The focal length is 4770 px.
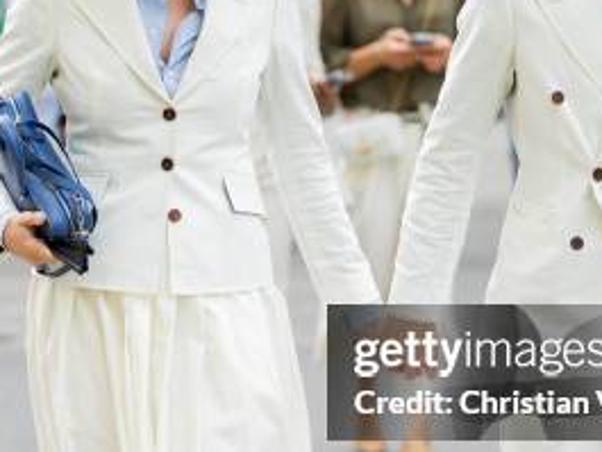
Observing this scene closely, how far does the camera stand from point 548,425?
820 centimetres

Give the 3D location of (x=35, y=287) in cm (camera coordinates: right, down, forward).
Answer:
(-48, 11, 867)

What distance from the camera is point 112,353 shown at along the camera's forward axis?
8494 millimetres

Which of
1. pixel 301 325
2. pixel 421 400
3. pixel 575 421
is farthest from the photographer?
pixel 301 325

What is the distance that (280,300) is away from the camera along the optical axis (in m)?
8.78

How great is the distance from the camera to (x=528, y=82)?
8.31 metres

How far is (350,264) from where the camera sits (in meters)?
8.70

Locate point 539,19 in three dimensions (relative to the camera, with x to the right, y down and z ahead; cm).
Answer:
(41, -36, 824)

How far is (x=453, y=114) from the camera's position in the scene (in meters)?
8.45

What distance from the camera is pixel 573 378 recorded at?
8.19m

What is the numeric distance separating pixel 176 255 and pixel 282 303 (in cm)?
41

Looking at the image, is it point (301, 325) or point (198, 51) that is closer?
point (198, 51)

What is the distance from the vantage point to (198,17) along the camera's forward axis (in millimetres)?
8740

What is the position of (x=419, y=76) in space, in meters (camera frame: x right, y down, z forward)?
(0.37, -0.46, 14.80)

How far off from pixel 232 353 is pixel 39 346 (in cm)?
40

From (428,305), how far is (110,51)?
74cm

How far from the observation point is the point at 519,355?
332 inches

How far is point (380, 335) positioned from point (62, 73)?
767 millimetres

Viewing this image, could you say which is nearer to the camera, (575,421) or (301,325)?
(575,421)

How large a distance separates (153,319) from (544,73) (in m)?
0.84

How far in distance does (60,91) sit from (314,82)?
5.91 metres

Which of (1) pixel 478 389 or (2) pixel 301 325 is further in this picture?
(2) pixel 301 325

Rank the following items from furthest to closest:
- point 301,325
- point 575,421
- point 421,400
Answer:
point 301,325, point 421,400, point 575,421
